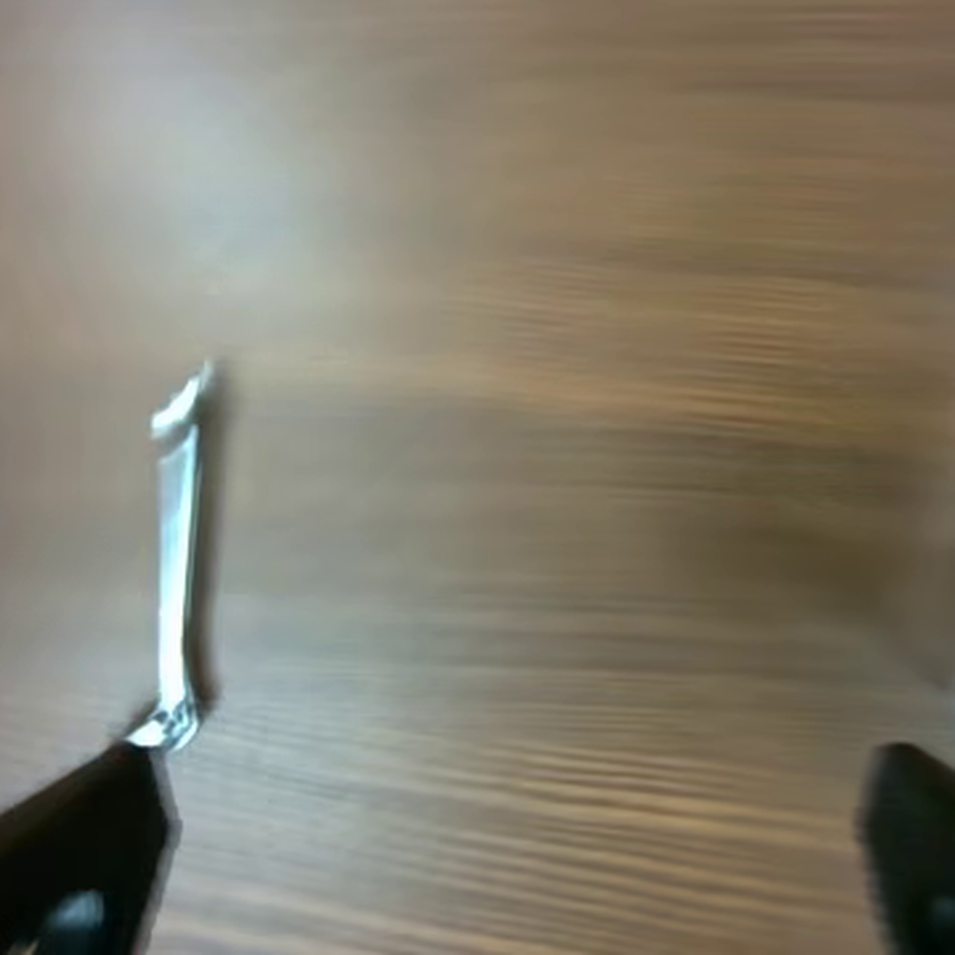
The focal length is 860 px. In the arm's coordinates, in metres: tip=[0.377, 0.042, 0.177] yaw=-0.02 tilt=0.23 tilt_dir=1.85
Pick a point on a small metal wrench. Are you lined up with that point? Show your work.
Small metal wrench: at (165, 730)
Going straight down, the gripper lands at: (563, 447)
Gap right in the image ~ -0.142 m
Gap up in the image ~ -0.109 m
Image right, in the arm's axes = (cos(yaw), sin(yaw)) = (cos(-0.02), sin(-0.02)) = (1.000, -0.020)
Image up, in the arm's axes = (-sin(yaw), cos(yaw)) = (0.020, 1.000)
Move = gap right * image right + gap up * image up = -0.142 * (1.000, -0.020) + (-0.109) * (0.020, 1.000) = (-0.144, -0.106) m
New position = tip + move = (0.377, 0.042) + (-0.144, -0.106) = (0.233, -0.064) m
Distance to move = sqrt((-0.144)**2 + (-0.106)**2) = 0.179 m
Lined up (within 0.02 m)? 0.179 >= 0.02, so no
